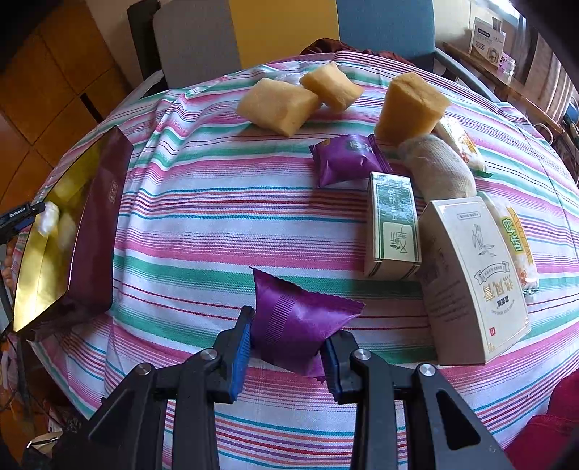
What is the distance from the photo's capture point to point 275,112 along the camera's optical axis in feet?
0.608

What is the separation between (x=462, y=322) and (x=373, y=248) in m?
0.069

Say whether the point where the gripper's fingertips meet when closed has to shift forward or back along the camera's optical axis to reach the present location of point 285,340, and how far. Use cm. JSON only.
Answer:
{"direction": "back", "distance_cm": 3.4}

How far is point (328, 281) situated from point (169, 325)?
0.120m

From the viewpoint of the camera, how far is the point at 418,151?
0.148 m

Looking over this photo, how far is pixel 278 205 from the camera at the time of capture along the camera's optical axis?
0.177 m

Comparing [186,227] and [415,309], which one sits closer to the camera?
[415,309]

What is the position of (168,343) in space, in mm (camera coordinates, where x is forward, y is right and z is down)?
(136, -84, 66)

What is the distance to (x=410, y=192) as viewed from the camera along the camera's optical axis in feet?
0.438

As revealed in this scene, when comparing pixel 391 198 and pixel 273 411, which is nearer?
pixel 273 411

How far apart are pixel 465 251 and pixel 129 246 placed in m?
0.253

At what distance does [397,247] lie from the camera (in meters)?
0.119

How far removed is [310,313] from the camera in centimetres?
9.5

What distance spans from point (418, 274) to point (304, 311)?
92 mm

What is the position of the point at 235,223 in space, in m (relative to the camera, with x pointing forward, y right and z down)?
(0.173, -0.040, -0.023)

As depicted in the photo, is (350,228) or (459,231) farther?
(350,228)

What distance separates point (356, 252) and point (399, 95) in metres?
0.147

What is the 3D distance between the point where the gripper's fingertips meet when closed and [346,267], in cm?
5.3

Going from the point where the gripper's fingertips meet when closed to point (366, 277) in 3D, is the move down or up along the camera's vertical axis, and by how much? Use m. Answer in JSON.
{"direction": "up", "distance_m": 0.019}

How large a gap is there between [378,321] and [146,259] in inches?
7.42

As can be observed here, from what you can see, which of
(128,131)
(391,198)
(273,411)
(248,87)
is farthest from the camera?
(128,131)

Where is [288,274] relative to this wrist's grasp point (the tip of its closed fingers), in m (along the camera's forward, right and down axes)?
(0.022, 0.001, -0.021)

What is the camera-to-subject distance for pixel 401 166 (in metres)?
0.181

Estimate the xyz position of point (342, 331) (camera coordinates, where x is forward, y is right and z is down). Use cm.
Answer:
(9.5, 2.6, 3.6)

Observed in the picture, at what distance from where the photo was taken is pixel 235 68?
640 millimetres

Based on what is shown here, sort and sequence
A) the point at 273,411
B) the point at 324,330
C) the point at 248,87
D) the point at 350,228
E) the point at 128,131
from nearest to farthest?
1. the point at 324,330
2. the point at 273,411
3. the point at 350,228
4. the point at 248,87
5. the point at 128,131

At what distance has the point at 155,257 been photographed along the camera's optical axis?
0.554 ft
